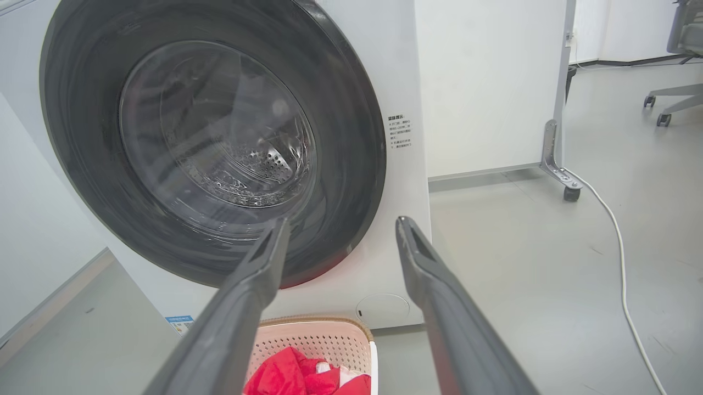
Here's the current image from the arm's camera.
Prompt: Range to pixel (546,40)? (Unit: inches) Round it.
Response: 32 inches

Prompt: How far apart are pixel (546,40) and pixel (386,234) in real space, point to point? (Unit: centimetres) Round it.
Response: 87 centimetres

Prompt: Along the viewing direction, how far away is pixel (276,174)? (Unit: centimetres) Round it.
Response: 46 centimetres

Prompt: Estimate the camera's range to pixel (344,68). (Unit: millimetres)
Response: 326 millimetres

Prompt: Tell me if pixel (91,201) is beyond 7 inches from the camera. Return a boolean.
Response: true

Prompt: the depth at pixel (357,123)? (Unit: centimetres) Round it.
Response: 36 centimetres

